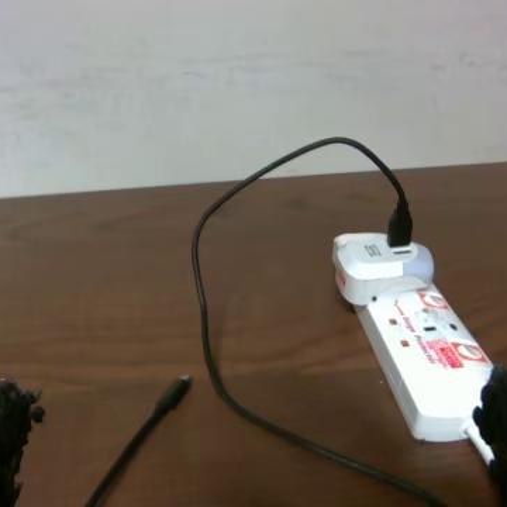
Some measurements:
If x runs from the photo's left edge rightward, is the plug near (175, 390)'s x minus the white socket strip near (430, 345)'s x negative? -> Yes.
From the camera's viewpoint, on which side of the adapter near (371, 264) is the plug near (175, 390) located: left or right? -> Left.
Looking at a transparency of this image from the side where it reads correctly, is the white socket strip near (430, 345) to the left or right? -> Right.
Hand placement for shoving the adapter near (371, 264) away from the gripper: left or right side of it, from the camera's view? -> Left.
